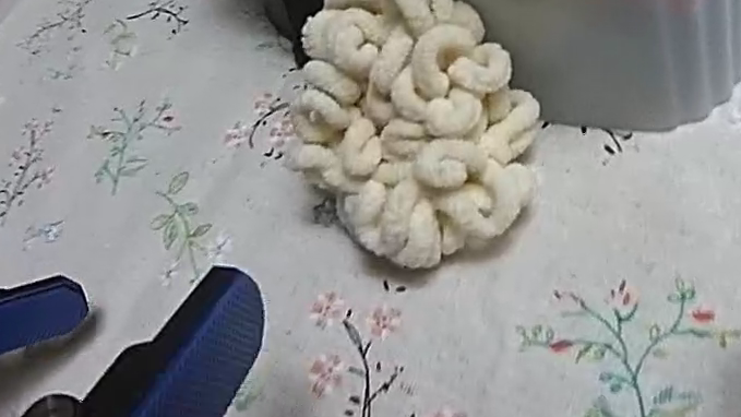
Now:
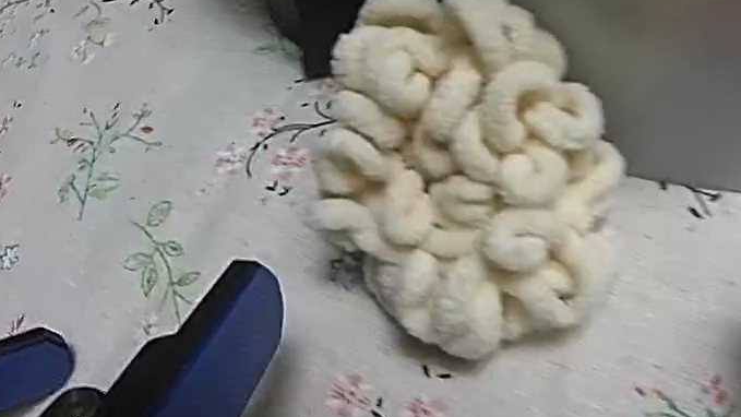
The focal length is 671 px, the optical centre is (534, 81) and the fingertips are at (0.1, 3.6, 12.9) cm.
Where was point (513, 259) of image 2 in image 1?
[437, 177]
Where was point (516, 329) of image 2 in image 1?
[452, 243]
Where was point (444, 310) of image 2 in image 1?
[388, 223]
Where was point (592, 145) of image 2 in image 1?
[504, 90]
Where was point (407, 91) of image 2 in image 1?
[357, 55]
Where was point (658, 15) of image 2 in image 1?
out of view
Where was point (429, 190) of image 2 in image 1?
[379, 133]
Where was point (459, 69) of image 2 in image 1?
[396, 36]
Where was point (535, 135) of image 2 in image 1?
[455, 83]
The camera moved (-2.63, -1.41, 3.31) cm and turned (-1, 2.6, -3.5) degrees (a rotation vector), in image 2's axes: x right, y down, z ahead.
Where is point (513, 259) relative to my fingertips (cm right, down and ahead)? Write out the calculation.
Same point in image 1: (437, 177)
Lens distortion: small
Without the rotation = (437, 177) rotated by (1, -2.6, 3.5) degrees = (401, 159)
Disparity in x = 401 - 513 = -112 px
Pixels from centre = 401 - 534 = -133 px
Depth = (focal length * move right - pixels from centre * move ahead) / disparity = (671 * (-2.63) - (-133) * 3.31) / (-112) = (-1764.73 - (-440.23)) / (-112) = -1324.5 / (-112) = 11.8 cm
Right of the camera = (x - centre x) * depth / focal length = (513 - 534) * 11.8 / 671 = -0.4 cm
Down from the camera = (y - centre y) * depth / focal length = (259 - 81) * 11.8 / 671 = 3.1 cm
Offset = (right, down, depth) - fingertips = (-0.4, 3.1, 11.8) - (0.1, 3.6, 12.9) = (-0.5, -0.5, -1.1) cm
Between the fingers? yes
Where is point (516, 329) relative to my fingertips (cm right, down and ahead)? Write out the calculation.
Same point in image 1: (452, 243)
Lens distortion: small
Without the rotation = (452, 243) rotated by (1, -2.6, 3.5) degrees = (412, 225)
Disparity in x = 412 - 516 = -104 px
Pixels from centre = 412 - 534 = -122 px
Depth = (focal length * move right - pixels from centre * move ahead) / disparity = (671 * (-2.63) - (-122) * 3.31) / (-104) = (-1764.73 - (-403.82)) / (-104) = -1360.91 / (-104) = 13.1 cm
Right of the camera ≈ -0.4 cm
Down from the camera ≈ 5.1 cm
Offset = (right, down, depth) - fingertips = (-0.4, 5.1, 13.1) - (0.1, 3.6, 12.9) = (-0.5, 1.5, 0.2) cm
Between the fingers? maybe
